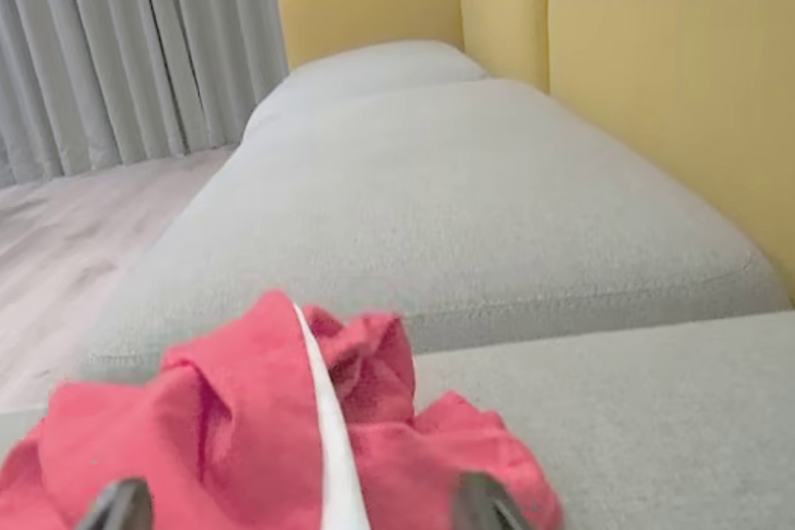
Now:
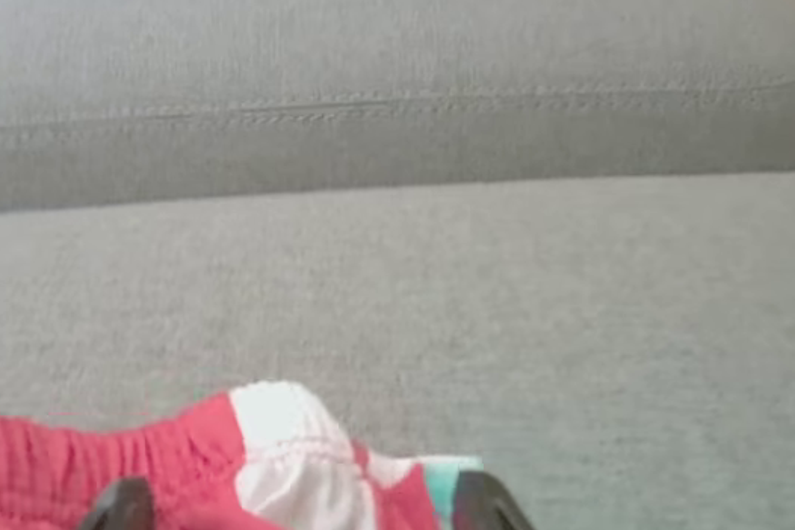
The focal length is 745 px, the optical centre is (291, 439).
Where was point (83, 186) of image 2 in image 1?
hidden
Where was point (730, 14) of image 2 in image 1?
[667, 242]
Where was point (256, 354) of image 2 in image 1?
hidden
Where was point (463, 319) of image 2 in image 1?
[484, 391]
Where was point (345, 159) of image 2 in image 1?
[414, 351]
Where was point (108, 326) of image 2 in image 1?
hidden
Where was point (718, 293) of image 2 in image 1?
[627, 369]
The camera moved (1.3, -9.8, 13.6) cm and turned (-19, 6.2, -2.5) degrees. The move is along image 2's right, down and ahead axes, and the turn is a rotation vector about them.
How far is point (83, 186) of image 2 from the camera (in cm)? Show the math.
Match in image 1: hidden, so can't triangulate
Depth ≈ 36.9 cm
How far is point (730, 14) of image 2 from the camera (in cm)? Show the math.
Match in image 1: (667, 242)
Lens distortion: too large to triangulate
Depth ≈ 36.0 cm
